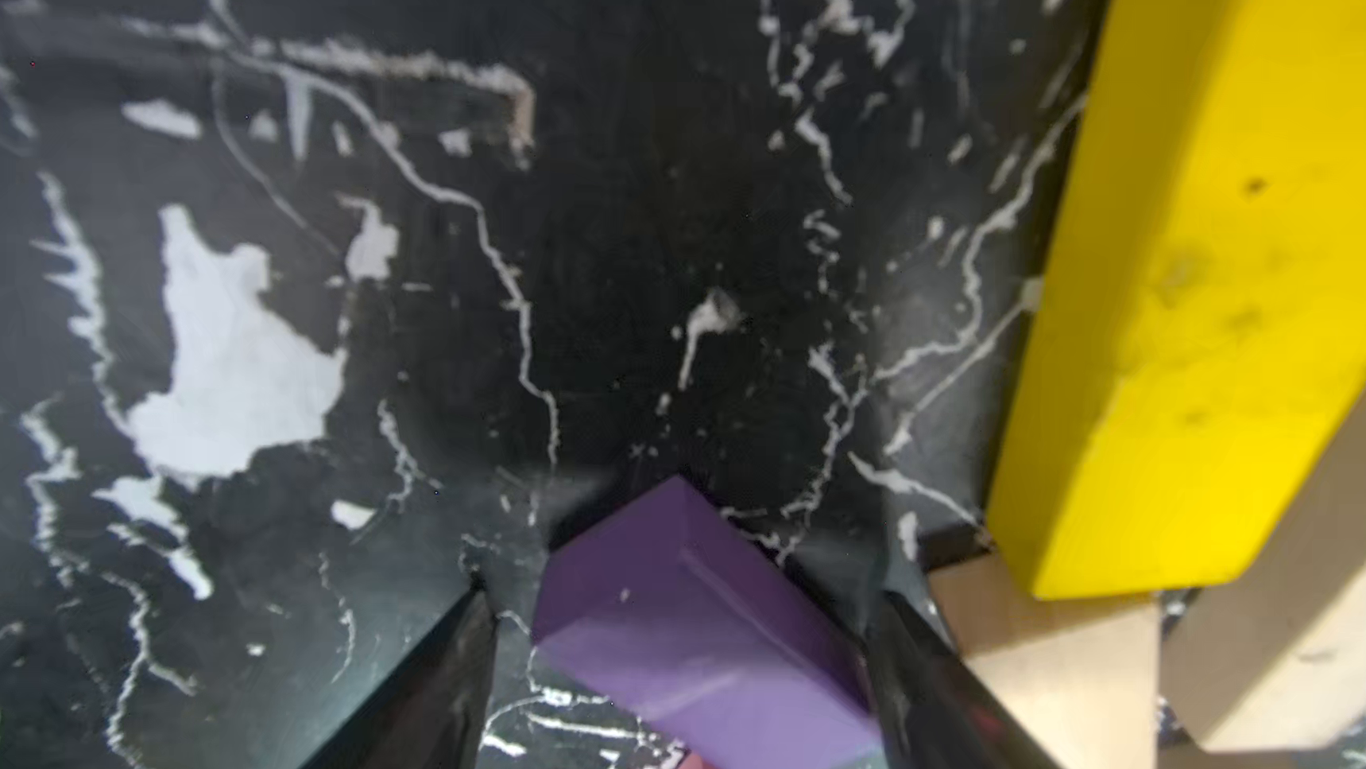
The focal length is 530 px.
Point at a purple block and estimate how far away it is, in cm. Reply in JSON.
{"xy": [667, 619], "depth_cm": 7.6}
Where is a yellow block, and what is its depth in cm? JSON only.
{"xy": [1261, 215], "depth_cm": 5.0}
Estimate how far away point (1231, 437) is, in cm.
6.4
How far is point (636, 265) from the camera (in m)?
0.065
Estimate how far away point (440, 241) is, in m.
0.063
